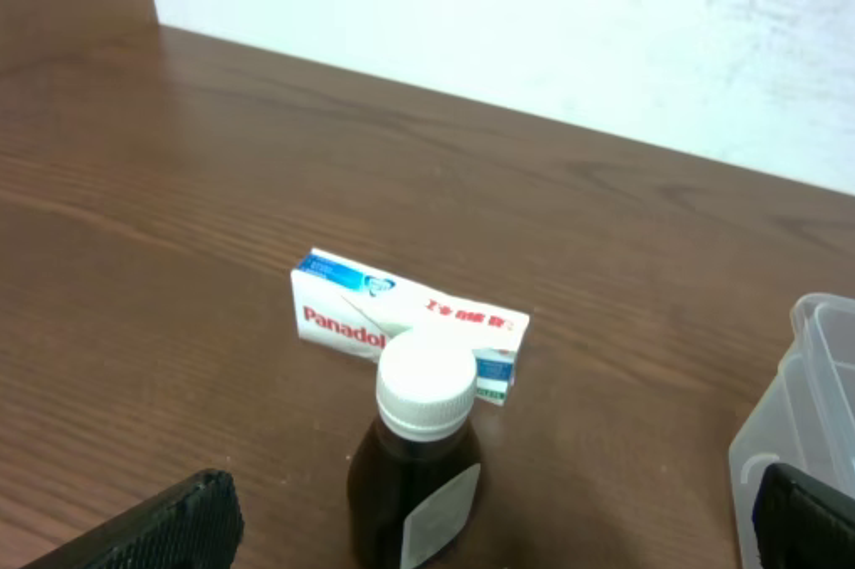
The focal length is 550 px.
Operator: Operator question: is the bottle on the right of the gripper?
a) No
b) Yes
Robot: a) No
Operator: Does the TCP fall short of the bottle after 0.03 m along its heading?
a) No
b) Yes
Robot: b) Yes
